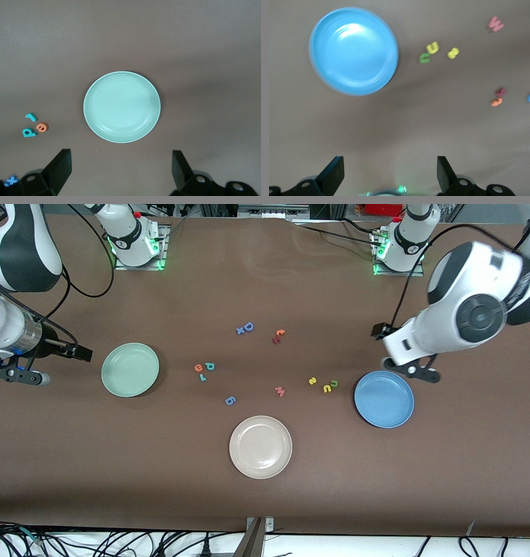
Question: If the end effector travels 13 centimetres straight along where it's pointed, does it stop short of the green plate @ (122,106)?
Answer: yes

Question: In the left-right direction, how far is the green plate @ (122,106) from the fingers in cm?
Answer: 2.0 centimetres to the left

